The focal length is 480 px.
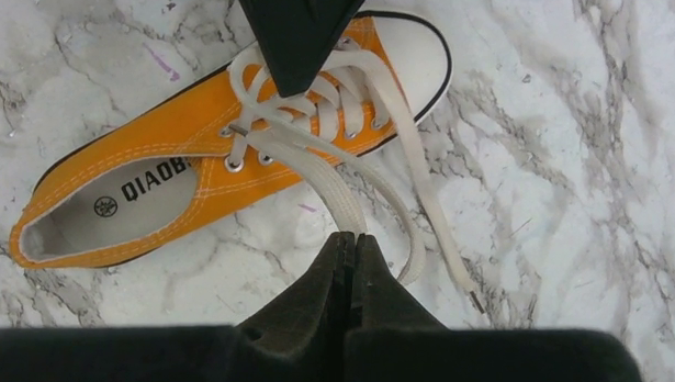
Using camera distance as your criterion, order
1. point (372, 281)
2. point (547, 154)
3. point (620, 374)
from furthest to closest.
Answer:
1. point (547, 154)
2. point (372, 281)
3. point (620, 374)

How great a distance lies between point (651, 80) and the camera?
36.8 centimetres

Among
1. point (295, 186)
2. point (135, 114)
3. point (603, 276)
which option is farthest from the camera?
point (603, 276)

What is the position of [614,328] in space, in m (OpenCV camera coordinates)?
(0.239, 0.119, 0.395)

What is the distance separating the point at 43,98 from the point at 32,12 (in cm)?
4.5

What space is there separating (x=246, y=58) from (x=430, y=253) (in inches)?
7.21

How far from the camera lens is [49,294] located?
0.937 feet

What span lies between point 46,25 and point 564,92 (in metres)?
0.341

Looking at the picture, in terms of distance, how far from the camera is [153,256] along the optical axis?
0.971ft

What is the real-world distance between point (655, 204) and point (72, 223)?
0.431 meters

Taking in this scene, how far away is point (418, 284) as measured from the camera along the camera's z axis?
0.342 meters

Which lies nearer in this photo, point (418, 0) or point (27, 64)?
point (27, 64)

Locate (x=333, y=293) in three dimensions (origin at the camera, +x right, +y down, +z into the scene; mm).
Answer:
(-1, 20, 95)

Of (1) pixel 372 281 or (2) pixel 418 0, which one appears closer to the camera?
(1) pixel 372 281

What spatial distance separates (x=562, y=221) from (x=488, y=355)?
37.4 cm

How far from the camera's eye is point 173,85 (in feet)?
0.934

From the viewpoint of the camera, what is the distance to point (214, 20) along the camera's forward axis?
0.285 metres

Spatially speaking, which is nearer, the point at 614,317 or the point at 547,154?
the point at 547,154

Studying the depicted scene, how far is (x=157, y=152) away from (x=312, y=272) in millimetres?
156

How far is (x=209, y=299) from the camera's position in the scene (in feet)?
1.009

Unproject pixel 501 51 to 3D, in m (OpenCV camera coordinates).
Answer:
(0.118, -0.101, 0.332)

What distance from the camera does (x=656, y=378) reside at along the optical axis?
16.37 inches

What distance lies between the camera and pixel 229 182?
0.240m
